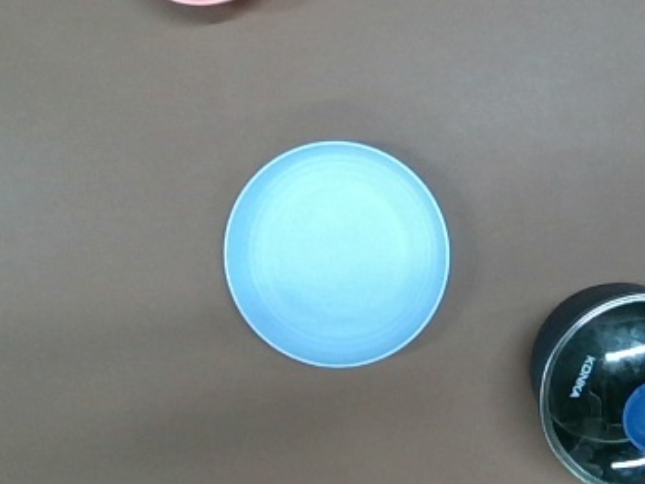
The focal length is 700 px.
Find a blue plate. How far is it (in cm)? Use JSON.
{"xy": [337, 234], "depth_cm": 63.1}
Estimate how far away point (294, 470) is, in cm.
66.5
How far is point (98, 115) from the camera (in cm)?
62.8
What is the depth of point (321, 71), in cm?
61.9
